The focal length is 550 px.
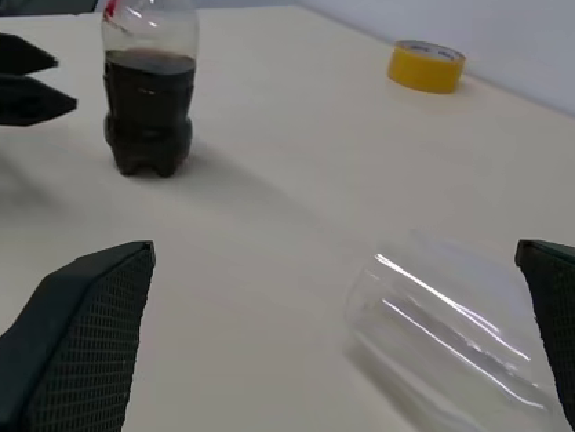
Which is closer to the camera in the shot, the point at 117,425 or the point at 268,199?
the point at 117,425

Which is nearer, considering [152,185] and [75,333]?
[75,333]

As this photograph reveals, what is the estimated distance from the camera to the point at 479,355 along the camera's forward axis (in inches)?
10.66

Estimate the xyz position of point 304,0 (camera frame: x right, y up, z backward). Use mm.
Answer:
(27, 339, -850)

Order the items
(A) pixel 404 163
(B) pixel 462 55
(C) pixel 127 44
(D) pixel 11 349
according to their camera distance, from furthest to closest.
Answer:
(B) pixel 462 55 > (A) pixel 404 163 > (C) pixel 127 44 > (D) pixel 11 349

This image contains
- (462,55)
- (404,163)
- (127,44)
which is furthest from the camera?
(462,55)

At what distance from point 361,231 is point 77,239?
0.566 feet

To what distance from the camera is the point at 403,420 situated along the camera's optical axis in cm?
23.5

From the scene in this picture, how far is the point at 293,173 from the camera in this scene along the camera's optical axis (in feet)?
1.328

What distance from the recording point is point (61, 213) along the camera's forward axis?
12.50 inches

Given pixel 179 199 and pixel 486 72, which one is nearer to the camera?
pixel 179 199

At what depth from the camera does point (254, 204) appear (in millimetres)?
361

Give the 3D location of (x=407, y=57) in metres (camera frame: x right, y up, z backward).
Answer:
(0.138, 0.182, -0.622)

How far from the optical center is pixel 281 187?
0.386 meters

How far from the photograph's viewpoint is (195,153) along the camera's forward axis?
0.406 metres

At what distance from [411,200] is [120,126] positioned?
0.209 metres

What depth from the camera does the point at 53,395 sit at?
6.2 centimetres

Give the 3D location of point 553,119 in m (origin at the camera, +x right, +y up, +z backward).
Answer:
(0.301, 0.109, -0.611)

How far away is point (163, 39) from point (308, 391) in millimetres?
210

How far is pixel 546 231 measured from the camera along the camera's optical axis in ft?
1.279

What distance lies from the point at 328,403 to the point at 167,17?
0.228 meters

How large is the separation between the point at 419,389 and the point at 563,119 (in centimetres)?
48.8
